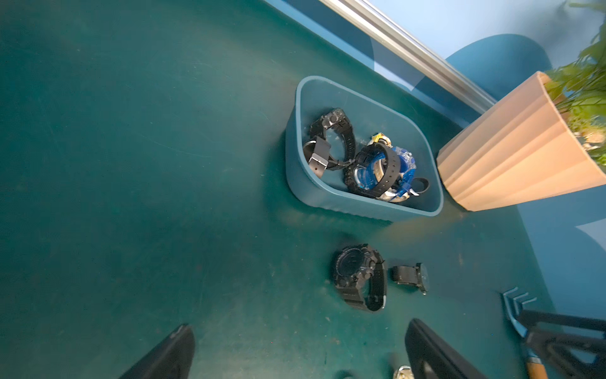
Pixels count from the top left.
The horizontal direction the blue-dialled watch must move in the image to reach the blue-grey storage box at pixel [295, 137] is left.
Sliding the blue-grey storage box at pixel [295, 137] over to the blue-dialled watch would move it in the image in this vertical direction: down.
